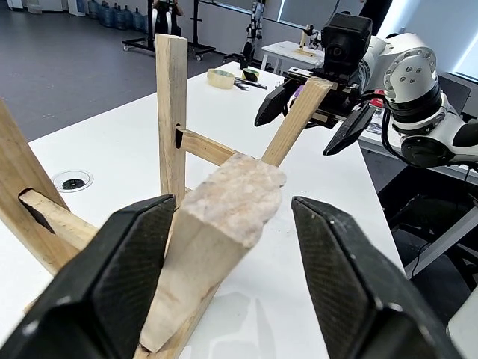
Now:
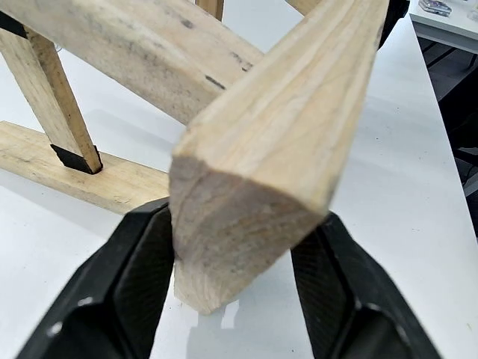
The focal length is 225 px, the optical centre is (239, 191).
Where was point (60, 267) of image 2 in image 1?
out of view
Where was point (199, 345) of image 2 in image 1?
out of view
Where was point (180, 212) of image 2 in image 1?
moved
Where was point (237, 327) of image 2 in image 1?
out of view
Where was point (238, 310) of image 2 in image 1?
out of view
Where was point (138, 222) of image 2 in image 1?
on the gripper
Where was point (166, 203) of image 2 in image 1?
on the gripper
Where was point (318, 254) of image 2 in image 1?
on the gripper
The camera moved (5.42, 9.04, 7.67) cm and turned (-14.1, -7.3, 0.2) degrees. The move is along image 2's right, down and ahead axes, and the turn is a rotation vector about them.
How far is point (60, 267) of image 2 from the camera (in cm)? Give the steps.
In image 1: out of view, so can't triangulate
Depth by eye ≈ 14.7 cm
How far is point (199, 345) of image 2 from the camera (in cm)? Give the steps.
In image 1: out of view, so can't triangulate
Depth by eye ≈ 13.1 cm
